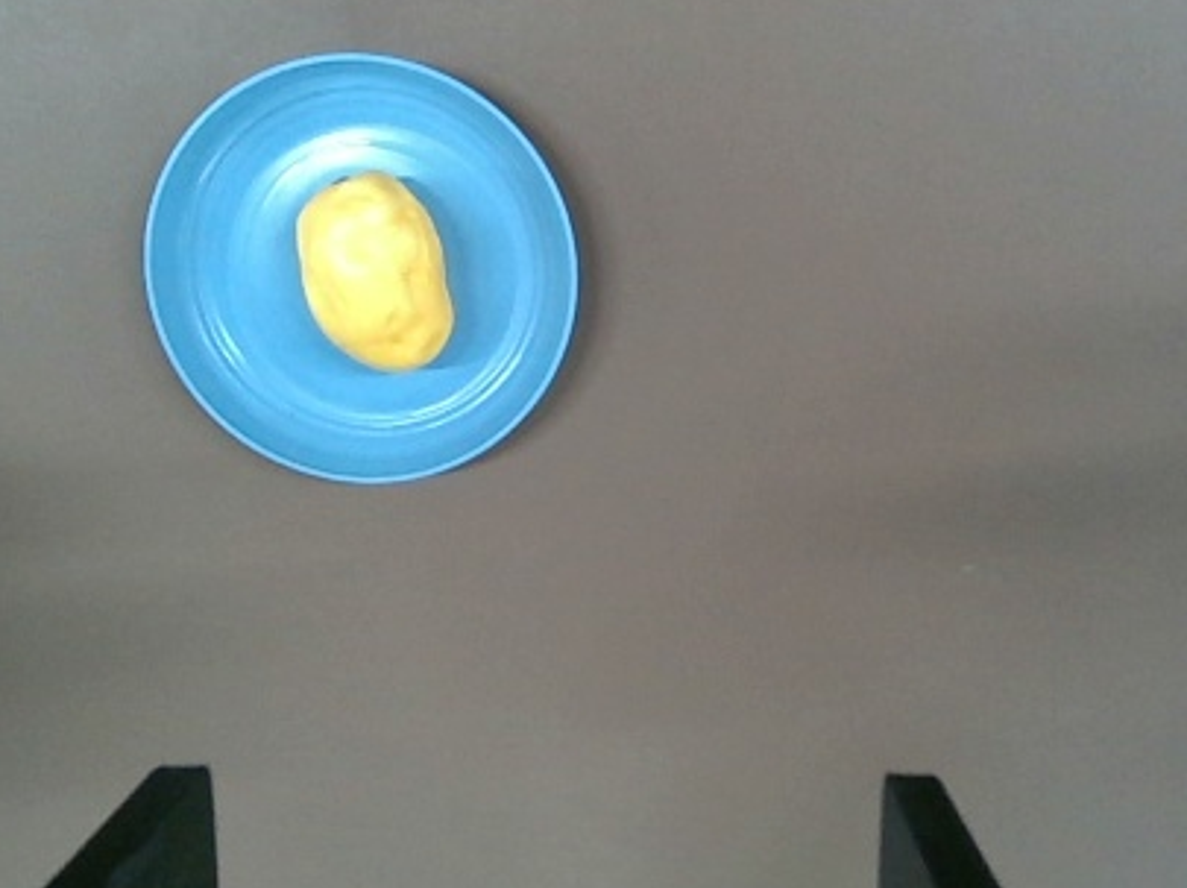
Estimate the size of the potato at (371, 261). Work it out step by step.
True span ≈ 8.8 cm
Edge pixels: (357, 178), (391, 371)
Span in pixels = sqrt((391 - 357)^2 + (371 - 178)^2) = 196 px
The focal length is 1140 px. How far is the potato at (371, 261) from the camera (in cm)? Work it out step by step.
Distance = focal length * true span / span in pixels = 1140 * 8.8 / 196 = 51.2 cm
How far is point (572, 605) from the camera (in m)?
0.58
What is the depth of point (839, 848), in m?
0.62
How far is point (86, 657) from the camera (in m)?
0.59
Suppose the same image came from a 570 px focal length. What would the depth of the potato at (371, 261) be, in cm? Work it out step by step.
Distance = focal length * true span / span in pixels = 570 * 8.8 / 196 = 25.6 cm
